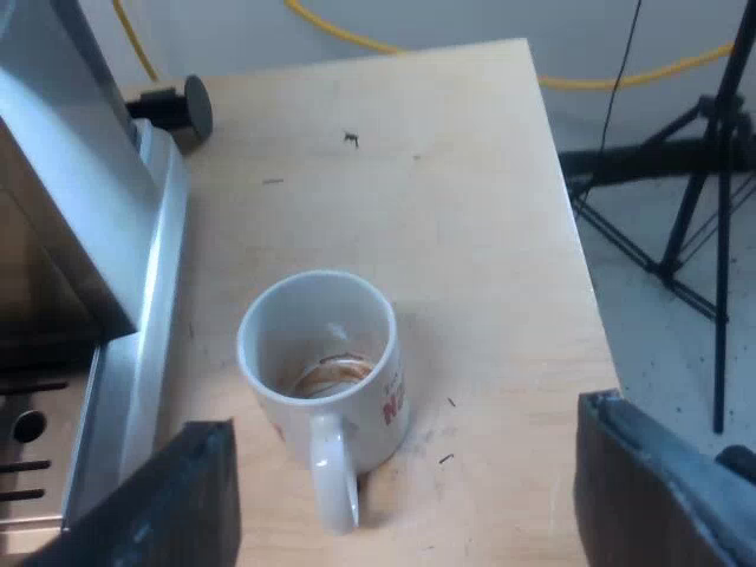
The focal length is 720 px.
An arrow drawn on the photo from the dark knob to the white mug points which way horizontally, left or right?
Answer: right
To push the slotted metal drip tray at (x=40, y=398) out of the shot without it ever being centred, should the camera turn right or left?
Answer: right
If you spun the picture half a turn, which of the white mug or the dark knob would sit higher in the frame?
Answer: the white mug
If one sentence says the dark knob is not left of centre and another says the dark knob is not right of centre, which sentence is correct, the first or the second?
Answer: the second
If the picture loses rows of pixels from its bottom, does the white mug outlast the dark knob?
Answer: no
